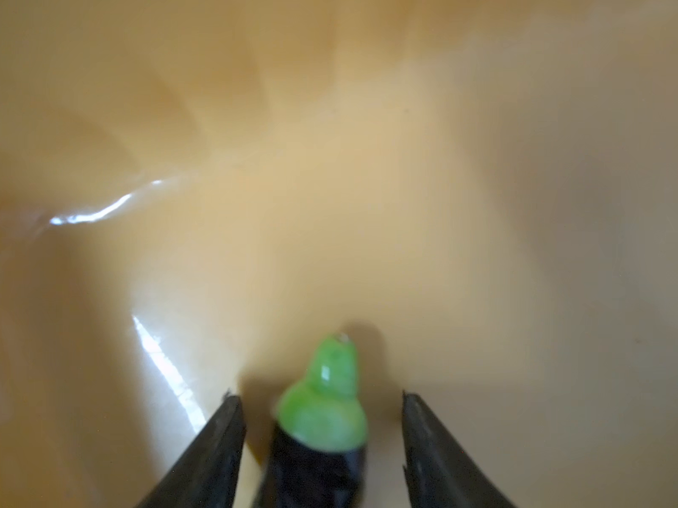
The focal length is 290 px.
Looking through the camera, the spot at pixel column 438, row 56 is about 3.9 inches away.
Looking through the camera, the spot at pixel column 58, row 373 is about 3.4 inches away.
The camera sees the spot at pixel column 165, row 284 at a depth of 3.5 inches.
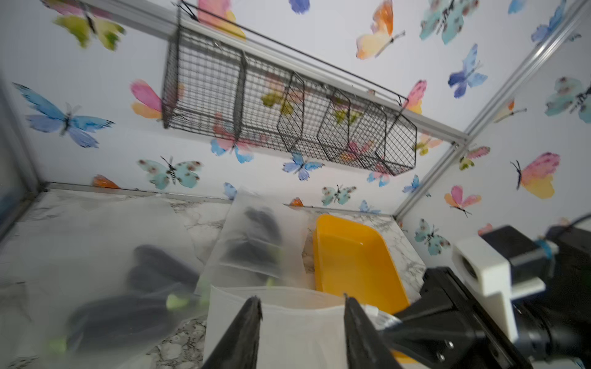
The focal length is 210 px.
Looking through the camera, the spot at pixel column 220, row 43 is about 15.3 inches away.
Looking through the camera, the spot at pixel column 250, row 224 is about 21.6 inches away.
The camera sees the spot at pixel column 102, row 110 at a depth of 17.0 inches.
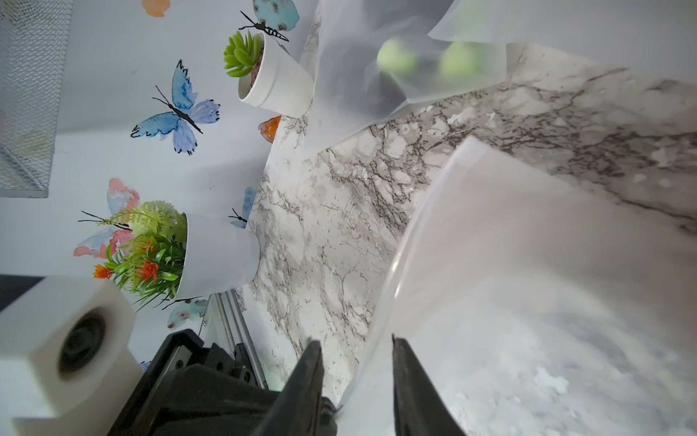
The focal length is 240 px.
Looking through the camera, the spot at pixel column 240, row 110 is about 18.3 inches away.
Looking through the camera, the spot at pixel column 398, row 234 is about 9.0 inches away.
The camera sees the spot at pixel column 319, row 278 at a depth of 11.9 inches.
